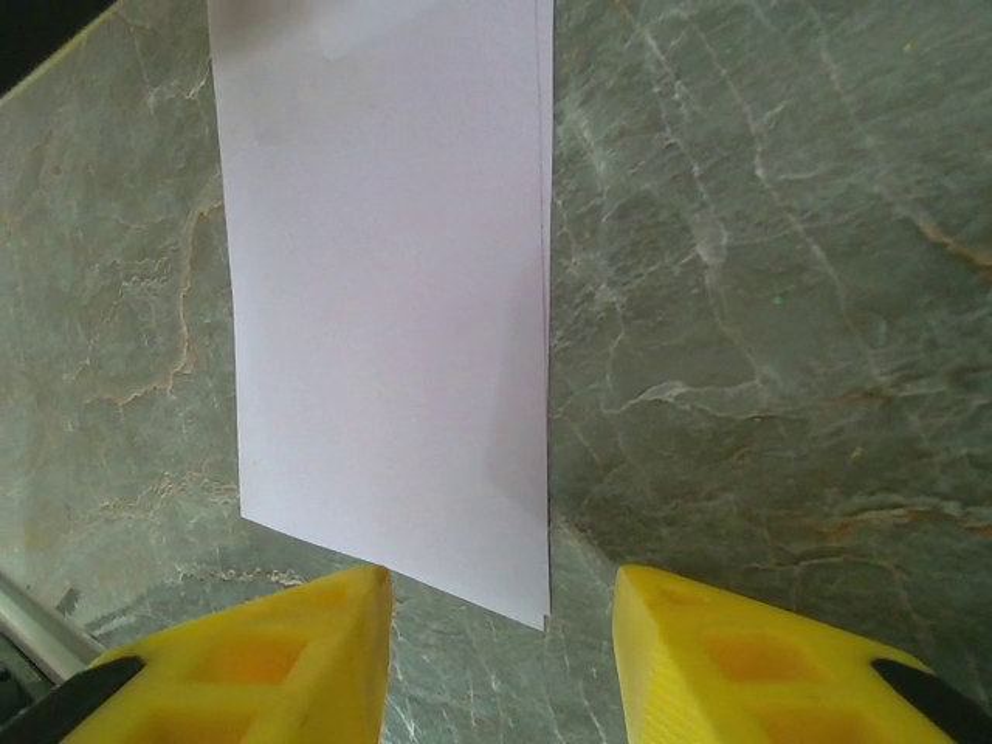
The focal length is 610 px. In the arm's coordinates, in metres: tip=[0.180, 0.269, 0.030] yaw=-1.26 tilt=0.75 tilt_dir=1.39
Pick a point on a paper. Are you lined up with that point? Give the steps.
Paper: at (388, 135)
Going straight down, the gripper lands at: (566, 557)
Offset right in the image ≈ -0.042 m
Offset up in the image ≈ 0.078 m
Image right, in the arm's axes = (cos(yaw), sin(yaw)) = (cos(-1.26), sin(-1.26)) = (0.306, -0.952)
Image up, in the arm's axes = (-sin(yaw), cos(yaw)) = (0.952, 0.306)
Move = offset right × image right + offset up × image up = -0.042 × (0.306, -0.952) + 0.078 × (0.952, 0.306) = (0.061, 0.064) m
Goal = tip + move = (0.180, 0.269) + (0.061, 0.064) = (0.241, 0.333) m
Length of the move = √(0.061² + 0.064²) = 0.088 m
Lined up (within 0.02 m)? 0.088 ≥ 0.02, so no
